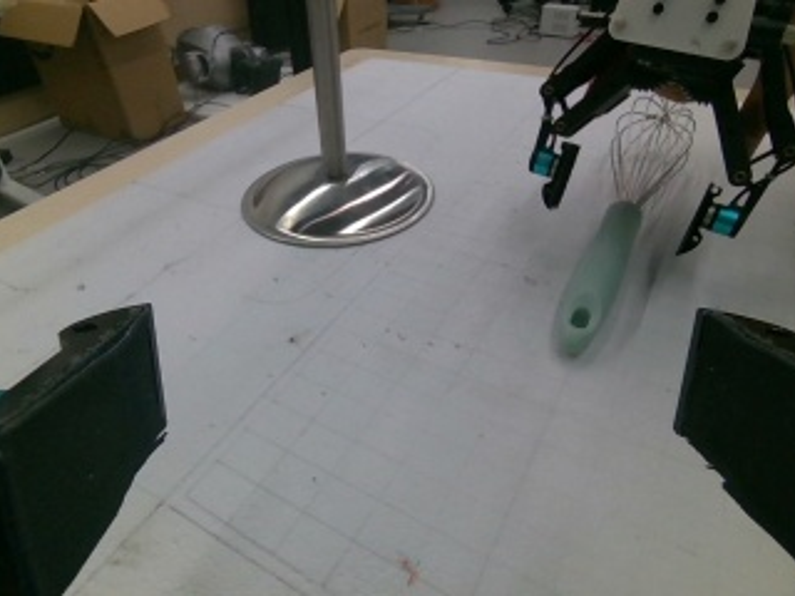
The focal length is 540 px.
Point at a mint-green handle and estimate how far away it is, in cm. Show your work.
Location: (595, 284)
Endpoints: (576, 266), (618, 288)
Size in the image = √((618 - 576)² + (288 - 266)²) = 47 px
Physical size ≈ 2.5 cm
Distance = focal length × physical size / size in the image = 540 × 2.5 / 47 = 28.7 cm
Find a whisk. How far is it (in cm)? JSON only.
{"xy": [652, 140], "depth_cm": 47.9}
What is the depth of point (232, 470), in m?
0.23
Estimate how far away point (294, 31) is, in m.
2.56
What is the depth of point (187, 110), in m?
2.33
